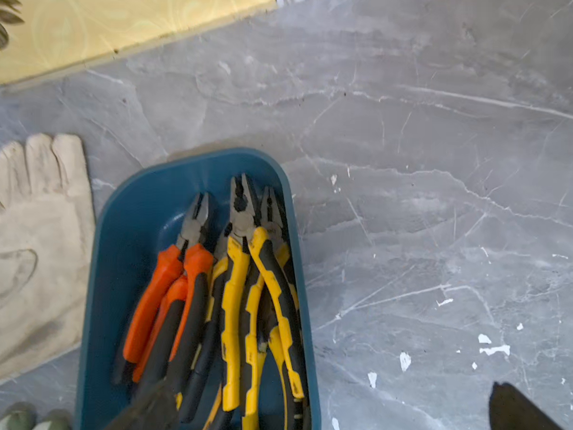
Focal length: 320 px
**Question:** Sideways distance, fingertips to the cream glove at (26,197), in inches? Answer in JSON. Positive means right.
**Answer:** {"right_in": -13.0}

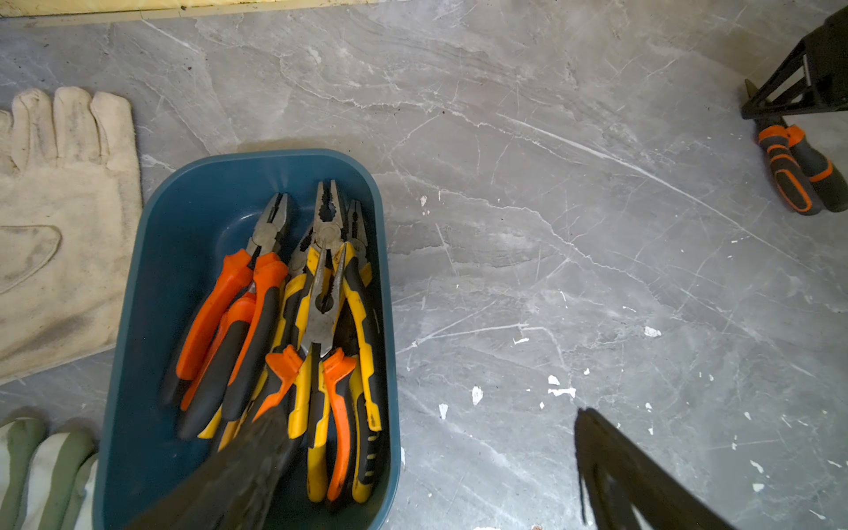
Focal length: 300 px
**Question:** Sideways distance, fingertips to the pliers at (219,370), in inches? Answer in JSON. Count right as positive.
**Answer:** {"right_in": -5.2}

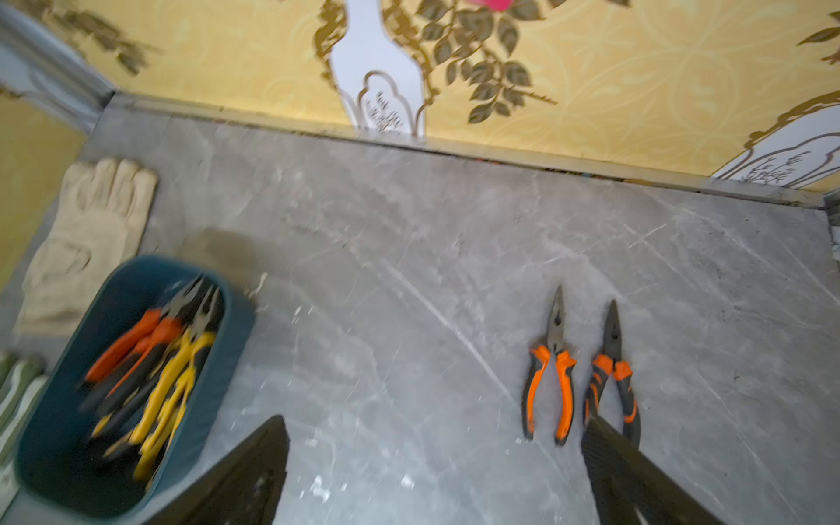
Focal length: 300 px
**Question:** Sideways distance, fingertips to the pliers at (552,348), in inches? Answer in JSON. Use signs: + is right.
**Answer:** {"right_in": 5.8}

